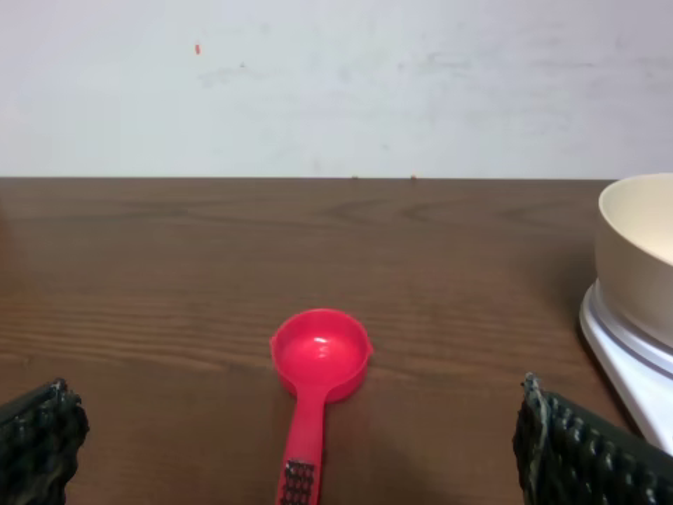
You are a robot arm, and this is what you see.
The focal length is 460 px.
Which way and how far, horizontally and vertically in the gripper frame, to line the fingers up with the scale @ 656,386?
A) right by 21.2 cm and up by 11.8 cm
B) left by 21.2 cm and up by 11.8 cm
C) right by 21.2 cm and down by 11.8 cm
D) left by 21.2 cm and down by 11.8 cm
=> C
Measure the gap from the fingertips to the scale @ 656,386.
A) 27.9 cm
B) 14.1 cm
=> A
